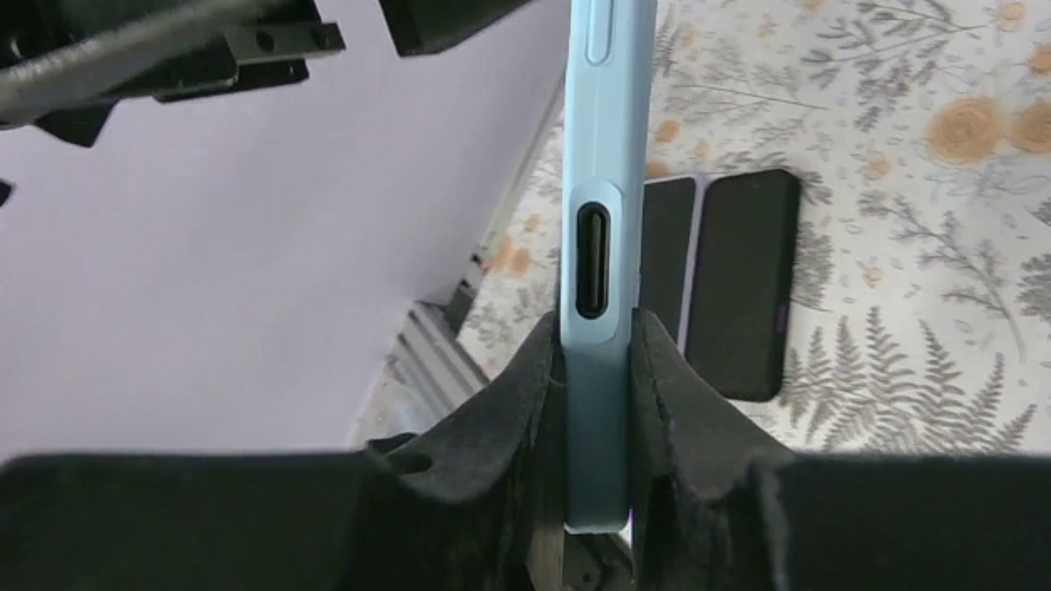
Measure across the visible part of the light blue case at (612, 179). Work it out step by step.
Real span ~ 1.3 cm
Edges: (564, 176), (642, 181)
Span in pixels = sqrt((642 - 564)**2 + (181 - 176)**2) = 78 px
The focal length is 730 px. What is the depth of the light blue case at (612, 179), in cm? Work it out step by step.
Depth = focal length * real span / span in pixels = 730 * 1.3 / 78 = 12.2 cm
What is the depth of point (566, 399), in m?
0.113
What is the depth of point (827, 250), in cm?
44.5
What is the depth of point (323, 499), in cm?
3.3
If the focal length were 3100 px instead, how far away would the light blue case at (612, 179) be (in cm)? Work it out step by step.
Depth = focal length * real span / span in pixels = 3100 * 1.3 / 78 = 51.7 cm
